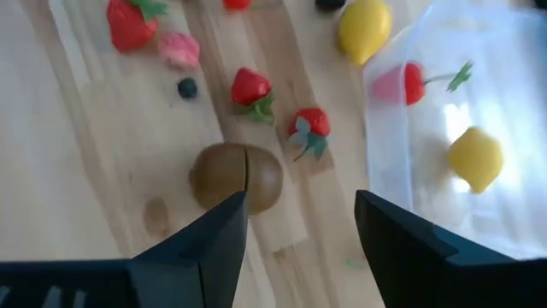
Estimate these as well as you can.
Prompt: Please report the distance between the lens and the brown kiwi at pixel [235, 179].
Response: 18.3 cm

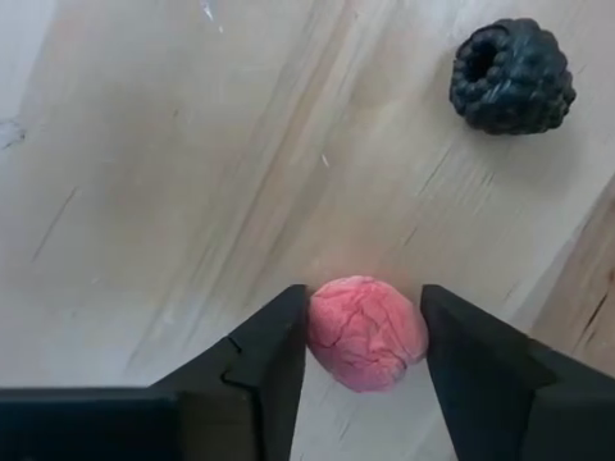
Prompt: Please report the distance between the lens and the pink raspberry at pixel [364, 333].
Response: 9.0 cm

